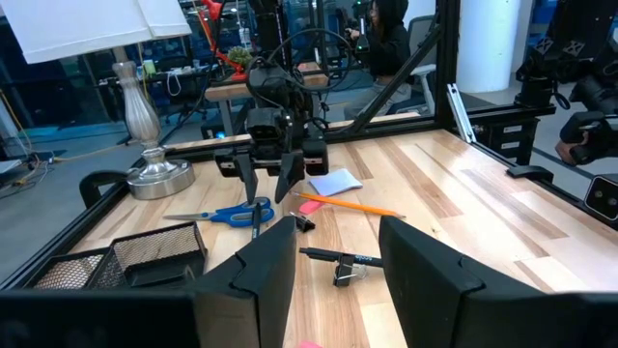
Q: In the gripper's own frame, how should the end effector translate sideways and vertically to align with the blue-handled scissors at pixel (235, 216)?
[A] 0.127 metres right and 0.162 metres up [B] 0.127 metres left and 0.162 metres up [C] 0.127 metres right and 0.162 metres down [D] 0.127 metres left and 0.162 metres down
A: D
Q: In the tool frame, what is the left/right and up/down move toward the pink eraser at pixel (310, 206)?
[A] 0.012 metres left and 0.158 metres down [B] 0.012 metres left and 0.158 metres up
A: A
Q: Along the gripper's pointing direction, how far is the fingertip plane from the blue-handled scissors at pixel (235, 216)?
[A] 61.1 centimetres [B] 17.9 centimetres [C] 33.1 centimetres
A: C
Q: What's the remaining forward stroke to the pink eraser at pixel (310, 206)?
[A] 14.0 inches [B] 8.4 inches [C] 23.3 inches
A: A
